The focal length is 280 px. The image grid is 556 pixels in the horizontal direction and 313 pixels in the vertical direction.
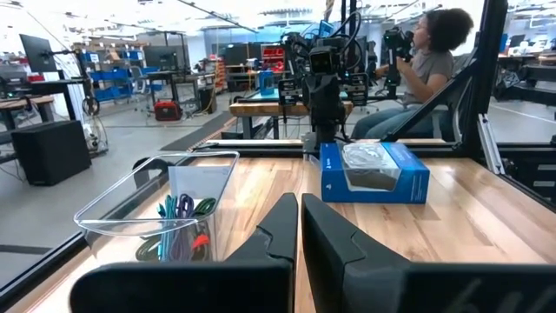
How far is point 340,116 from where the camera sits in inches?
26.02

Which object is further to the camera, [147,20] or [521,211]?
[147,20]

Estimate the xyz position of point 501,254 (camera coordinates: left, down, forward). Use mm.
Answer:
(-282, 122, 353)

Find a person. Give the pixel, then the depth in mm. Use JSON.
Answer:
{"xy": [421, 61], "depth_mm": 1495}

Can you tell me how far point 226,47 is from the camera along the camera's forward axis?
4.67 m

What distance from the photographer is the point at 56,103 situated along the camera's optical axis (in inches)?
133.12

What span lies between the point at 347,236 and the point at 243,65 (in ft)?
16.28

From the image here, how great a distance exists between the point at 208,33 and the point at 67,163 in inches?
117.18

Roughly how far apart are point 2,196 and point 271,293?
338.6cm

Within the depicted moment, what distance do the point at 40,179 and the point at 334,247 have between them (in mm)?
3338

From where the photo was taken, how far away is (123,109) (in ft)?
16.87

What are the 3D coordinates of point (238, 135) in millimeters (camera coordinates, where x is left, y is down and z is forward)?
(319, -178, 2164)

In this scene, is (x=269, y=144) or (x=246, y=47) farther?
(x=246, y=47)

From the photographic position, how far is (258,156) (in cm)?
75.4

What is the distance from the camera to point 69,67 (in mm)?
3576

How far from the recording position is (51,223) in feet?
6.45

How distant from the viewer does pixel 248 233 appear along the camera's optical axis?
427 millimetres

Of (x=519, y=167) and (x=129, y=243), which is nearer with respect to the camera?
(x=129, y=243)
